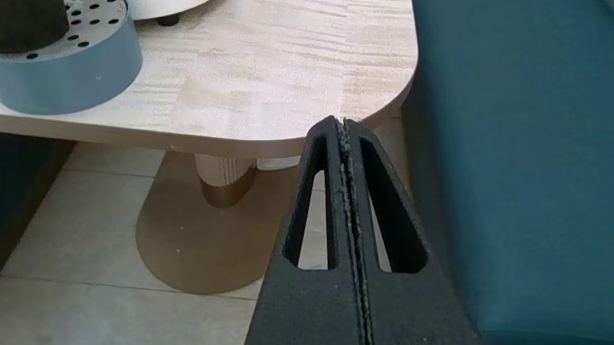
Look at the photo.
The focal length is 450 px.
Between the table at (282, 54) and pixel (492, 213), which is nearer the lens?
table at (282, 54)
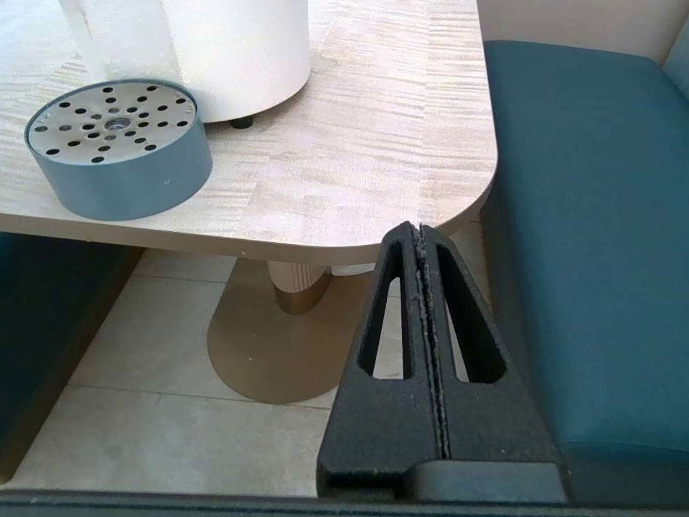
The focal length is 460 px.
Between the table at (372, 144) and pixel (113, 278), which is nearer the lens?
table at (372, 144)
